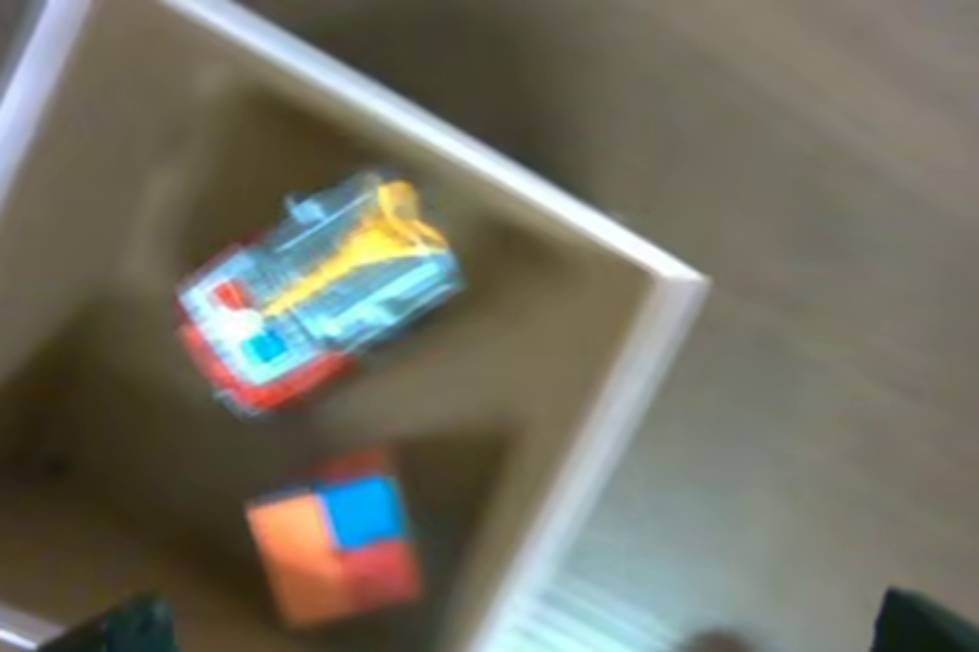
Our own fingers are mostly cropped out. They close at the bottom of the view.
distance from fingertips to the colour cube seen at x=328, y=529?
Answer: About 7in straight-line.
